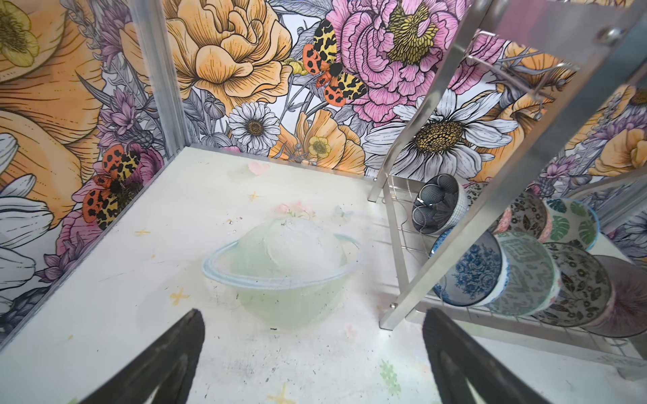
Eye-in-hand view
| finger-to-dish rack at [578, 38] gap | 9.4 inches |
